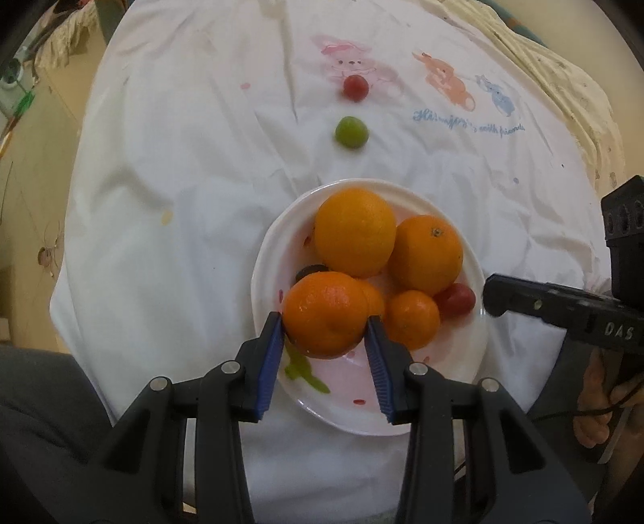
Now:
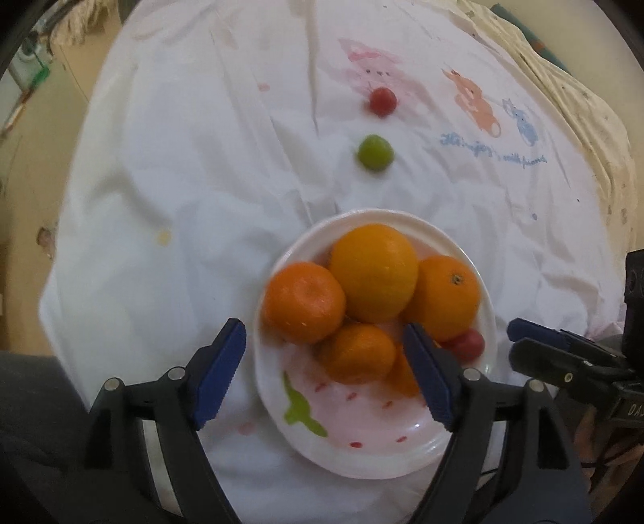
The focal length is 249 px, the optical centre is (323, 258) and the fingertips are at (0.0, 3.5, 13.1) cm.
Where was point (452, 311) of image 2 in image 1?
[435, 262]
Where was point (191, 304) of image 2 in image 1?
[195, 274]
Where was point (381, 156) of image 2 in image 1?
[357, 134]
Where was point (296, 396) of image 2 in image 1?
[295, 352]
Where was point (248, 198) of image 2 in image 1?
[239, 180]
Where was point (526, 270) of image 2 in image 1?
[512, 231]
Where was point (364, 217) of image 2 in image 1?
[343, 185]
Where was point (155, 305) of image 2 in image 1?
[162, 278]
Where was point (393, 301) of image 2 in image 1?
[375, 252]
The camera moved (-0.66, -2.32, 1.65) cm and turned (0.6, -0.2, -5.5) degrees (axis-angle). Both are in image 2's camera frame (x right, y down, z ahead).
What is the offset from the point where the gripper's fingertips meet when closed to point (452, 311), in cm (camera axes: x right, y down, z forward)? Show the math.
Same point in image 1: (435, 262)
Lens distortion: too large to triangulate
Depth by eye ≈ 14.6 cm
Right of the camera ≈ 8.5 cm
Down from the camera ≈ 3.5 cm
From the fingertips = (right, down, depth) − fingertips = (8.5, 3.5, 14.6) − (0.0, 3.5, 13.1) = (8.5, 0.0, 1.5) cm
Would closing now pinch that exact spot? no
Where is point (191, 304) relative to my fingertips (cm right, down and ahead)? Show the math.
Same point in image 1: (195, 274)
Lens distortion: too large to triangulate
Depth by eye ≈ 12.7 cm
Right of the camera ≈ -7.6 cm
Down from the camera ≈ 2.6 cm
From the fingertips = (right, down, depth) − fingertips = (-7.6, 2.6, 12.7) − (0.0, 3.5, 13.1) = (-7.6, -0.9, -0.4) cm
Would closing now pinch that exact spot? no
